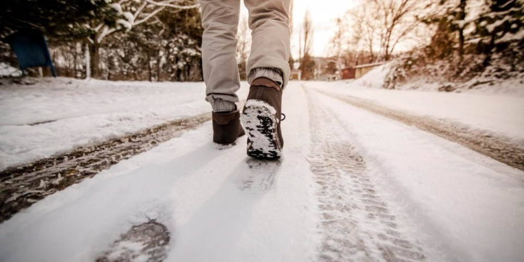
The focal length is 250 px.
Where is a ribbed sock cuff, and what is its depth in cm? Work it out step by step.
Position in the image: (266, 74)
Endpoints: (249, 73), (283, 76)
Size in pixels = √((283 − 249)² + (76 − 73)²) = 34 px
True size ≈ 11.2 cm
Depth = focal length × true size / size in pixels = 250 × 11.2 / 34 = 82.4 cm
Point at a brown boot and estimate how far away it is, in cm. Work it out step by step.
Position in the image: (263, 120)
Endpoints: (262, 77), (265, 158)
Size in pixels = √((265 − 262)² + (158 − 77)²) = 81 px
True size ≈ 24.6 cm
Depth = focal length × true size / size in pixels = 250 × 24.6 / 81 = 75.9 cm
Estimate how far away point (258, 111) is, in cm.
74.2
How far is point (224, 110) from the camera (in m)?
0.892
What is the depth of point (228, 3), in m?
0.893
